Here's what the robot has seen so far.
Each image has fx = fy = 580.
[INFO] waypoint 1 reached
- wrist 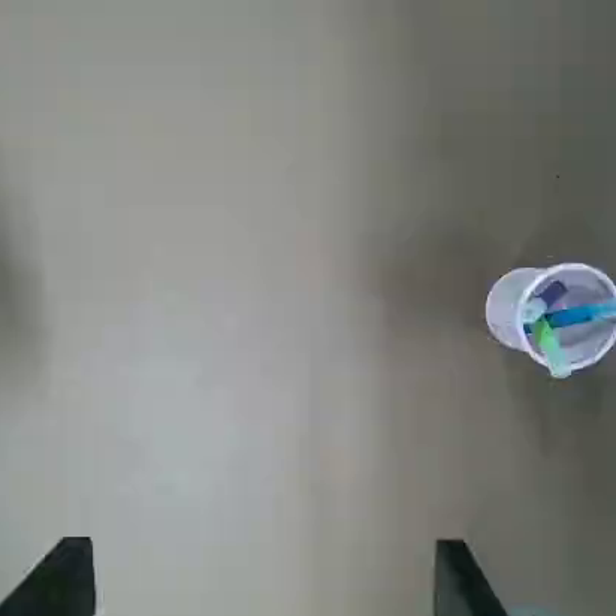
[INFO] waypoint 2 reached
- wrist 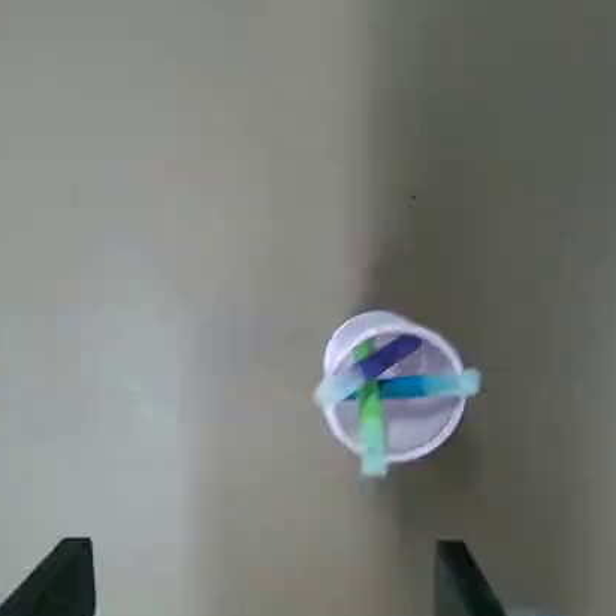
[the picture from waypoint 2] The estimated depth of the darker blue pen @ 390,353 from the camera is 413 mm.
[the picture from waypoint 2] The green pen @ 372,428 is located 227 mm from the end effector's fingertips.
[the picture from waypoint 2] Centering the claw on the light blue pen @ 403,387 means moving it 73 mm right and 3 mm up.
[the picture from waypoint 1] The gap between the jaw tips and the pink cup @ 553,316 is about 446 mm.
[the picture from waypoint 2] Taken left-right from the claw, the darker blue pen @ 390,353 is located 69 mm right.
